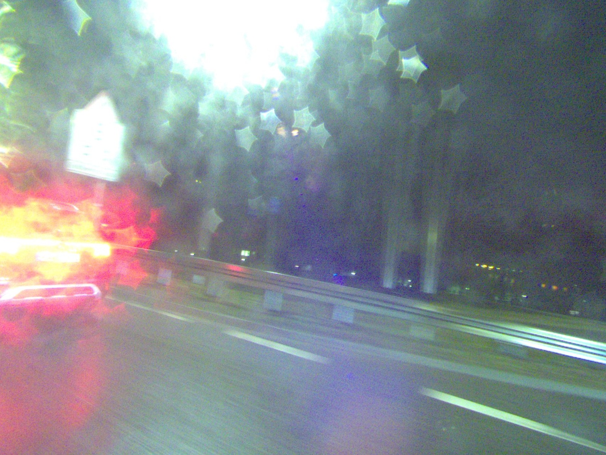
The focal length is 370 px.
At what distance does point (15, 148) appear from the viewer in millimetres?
9384

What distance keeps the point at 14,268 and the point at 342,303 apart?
431cm

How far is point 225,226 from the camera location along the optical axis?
182 feet

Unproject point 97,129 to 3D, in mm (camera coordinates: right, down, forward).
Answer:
(-5600, -2557, 10394)

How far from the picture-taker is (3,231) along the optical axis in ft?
13.2

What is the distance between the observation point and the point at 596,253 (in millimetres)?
58124

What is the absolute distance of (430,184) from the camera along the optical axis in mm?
18355

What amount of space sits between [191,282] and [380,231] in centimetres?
1159

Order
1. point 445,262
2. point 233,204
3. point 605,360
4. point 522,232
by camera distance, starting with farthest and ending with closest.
point 522,232
point 233,204
point 445,262
point 605,360

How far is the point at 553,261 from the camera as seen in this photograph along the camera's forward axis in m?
54.2

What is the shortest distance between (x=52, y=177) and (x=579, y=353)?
1187 cm

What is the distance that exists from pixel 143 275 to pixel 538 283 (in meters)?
59.8

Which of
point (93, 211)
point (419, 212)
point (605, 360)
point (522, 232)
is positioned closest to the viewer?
point (93, 211)

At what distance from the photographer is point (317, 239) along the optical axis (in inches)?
2056

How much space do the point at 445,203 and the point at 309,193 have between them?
34813 mm

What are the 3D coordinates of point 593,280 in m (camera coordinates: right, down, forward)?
(46.79, 8.26, 59.13)

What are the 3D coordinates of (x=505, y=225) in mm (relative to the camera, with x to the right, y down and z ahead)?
(34404, -405, 62705)

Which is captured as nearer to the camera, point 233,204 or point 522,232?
point 233,204

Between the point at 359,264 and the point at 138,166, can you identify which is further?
the point at 138,166

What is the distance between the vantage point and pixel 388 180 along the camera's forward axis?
59.6 feet

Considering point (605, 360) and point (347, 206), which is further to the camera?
point (347, 206)

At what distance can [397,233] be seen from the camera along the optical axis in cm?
1779

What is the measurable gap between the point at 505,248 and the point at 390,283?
175 feet
